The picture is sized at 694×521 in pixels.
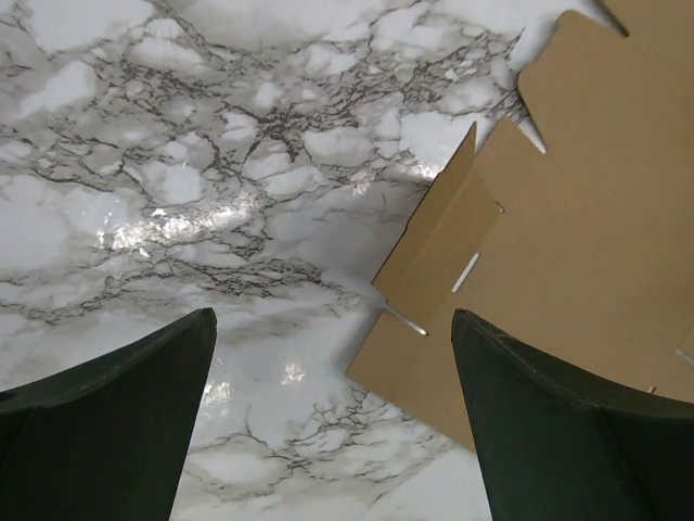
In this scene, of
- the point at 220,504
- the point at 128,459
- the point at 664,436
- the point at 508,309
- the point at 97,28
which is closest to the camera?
the point at 664,436

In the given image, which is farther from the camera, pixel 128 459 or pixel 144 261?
pixel 144 261

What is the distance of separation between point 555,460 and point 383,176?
0.661 feet

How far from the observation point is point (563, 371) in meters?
0.089

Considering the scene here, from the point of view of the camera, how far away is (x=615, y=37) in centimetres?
27.7

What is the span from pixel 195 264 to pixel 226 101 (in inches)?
3.60

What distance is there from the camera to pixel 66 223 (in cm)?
22.2

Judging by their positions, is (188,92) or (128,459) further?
(188,92)

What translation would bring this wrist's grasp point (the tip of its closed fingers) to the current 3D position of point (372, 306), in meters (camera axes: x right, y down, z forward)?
(0.020, 0.006, 0.112)

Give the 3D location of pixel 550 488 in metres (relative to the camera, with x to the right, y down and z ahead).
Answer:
(0.037, 0.041, 0.077)

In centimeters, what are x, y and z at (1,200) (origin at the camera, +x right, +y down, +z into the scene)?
(-17.8, -3.3, 21.4)

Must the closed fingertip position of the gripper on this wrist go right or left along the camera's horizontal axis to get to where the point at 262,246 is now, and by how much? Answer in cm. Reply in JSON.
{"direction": "left", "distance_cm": 4.4}

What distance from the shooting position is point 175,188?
23.1 centimetres

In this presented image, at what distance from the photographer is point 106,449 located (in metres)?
0.084

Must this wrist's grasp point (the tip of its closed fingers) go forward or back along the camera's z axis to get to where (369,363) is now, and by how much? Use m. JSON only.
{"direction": "forward", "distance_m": 0.103}

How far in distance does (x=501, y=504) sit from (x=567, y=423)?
0.045 meters

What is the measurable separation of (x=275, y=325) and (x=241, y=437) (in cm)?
7.1

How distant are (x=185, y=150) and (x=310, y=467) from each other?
0.201m

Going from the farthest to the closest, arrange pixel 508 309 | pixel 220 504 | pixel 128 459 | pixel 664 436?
pixel 508 309 > pixel 220 504 > pixel 128 459 > pixel 664 436

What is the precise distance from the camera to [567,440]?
7.0cm

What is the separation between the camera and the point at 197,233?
0.236 metres

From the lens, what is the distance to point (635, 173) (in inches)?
11.52

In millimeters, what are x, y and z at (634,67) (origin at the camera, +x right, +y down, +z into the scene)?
(193, -134, 284)

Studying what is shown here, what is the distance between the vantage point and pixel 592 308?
294 mm

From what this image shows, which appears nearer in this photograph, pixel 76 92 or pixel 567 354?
pixel 76 92

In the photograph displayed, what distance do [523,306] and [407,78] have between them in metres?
0.164

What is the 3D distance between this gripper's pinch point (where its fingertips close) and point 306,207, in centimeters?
11.3
